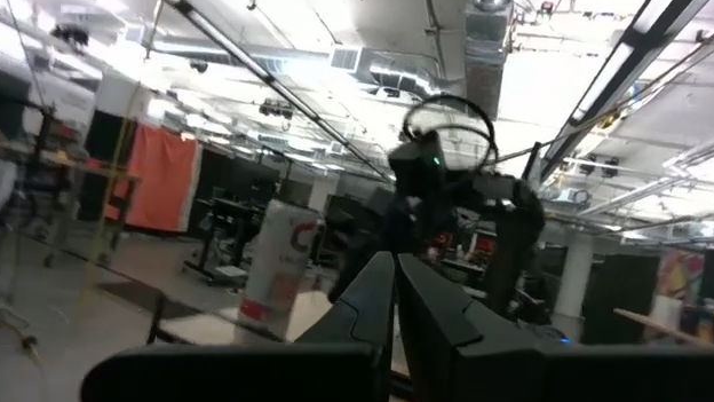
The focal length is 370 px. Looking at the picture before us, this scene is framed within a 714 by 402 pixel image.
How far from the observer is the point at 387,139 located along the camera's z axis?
5.534 metres

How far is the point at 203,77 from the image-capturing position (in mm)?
5502

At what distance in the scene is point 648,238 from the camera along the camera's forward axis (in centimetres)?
467.3

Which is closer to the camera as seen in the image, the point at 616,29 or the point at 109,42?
the point at 616,29

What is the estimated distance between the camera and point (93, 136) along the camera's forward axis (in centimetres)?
440.9

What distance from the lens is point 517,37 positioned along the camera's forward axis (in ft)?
10.237

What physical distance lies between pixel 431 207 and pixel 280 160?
17.766ft

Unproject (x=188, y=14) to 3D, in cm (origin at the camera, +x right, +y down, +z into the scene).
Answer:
(-128.2, -141.7, 281.7)

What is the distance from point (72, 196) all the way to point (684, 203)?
6996 mm

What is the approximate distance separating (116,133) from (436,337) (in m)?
5.366

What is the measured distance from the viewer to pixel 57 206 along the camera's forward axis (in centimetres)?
372.4

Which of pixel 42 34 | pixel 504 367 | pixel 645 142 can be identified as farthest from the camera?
pixel 42 34

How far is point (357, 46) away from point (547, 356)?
4.392m

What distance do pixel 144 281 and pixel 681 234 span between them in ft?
20.587

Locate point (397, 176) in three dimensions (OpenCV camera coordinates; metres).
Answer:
(0.050, -0.030, 0.460)

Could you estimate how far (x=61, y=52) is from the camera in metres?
4.697

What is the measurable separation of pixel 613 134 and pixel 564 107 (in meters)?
0.891

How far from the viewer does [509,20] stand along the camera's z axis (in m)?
2.647

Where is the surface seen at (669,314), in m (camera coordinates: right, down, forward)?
(2.265, 0.820, 2.621)

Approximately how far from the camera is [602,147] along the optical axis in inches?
179.69

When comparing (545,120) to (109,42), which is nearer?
(545,120)

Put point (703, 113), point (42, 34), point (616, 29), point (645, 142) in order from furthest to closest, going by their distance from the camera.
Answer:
point (42, 34), point (645, 142), point (703, 113), point (616, 29)
